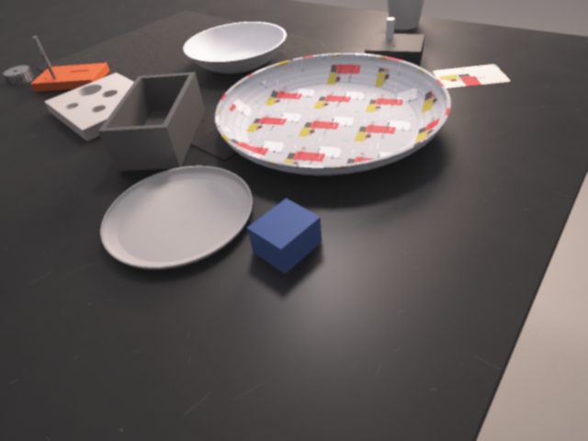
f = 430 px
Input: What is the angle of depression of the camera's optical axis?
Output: 42 deg
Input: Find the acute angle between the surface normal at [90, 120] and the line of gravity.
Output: 1 deg
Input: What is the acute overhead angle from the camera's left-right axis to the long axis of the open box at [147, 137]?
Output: 87 deg
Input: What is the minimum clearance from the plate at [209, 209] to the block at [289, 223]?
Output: 2 centimetres
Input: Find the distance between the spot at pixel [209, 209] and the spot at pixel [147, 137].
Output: 11 centimetres
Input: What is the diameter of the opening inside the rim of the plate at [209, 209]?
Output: 14 centimetres
